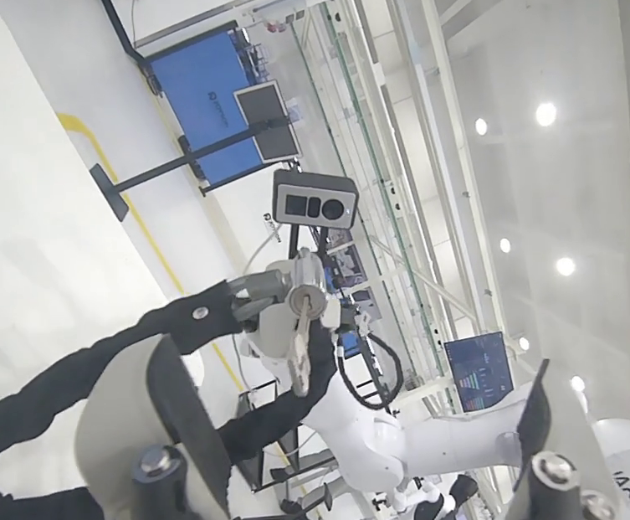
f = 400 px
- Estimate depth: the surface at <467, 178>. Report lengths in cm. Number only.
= 538
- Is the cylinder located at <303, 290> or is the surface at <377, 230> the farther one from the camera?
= surface at <377, 230>
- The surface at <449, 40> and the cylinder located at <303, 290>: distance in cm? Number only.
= 607
